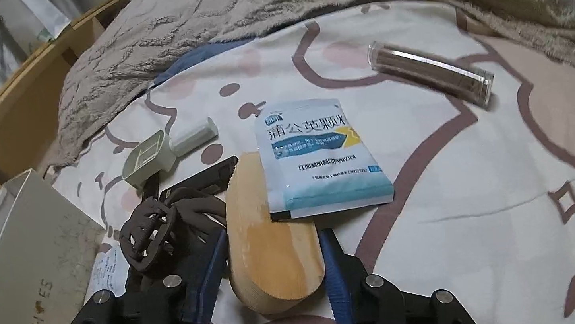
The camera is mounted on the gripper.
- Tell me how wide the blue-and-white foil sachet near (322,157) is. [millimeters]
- Roughly 61 millimeters.
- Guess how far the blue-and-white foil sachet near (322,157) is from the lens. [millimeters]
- Roughly 132 millimeters.
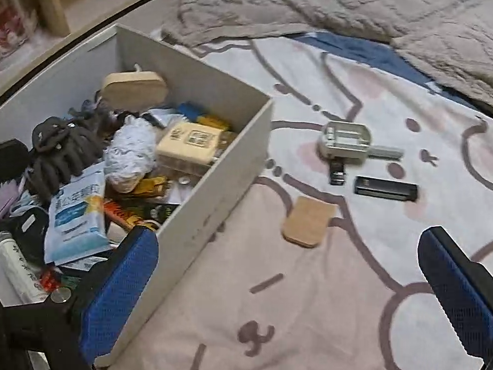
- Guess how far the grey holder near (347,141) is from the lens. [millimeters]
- Roughly 373 millimeters.
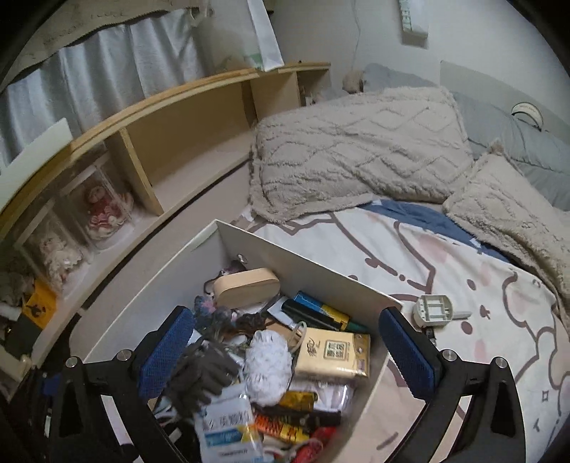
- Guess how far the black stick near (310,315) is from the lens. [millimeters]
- Roughly 257 millimeters.
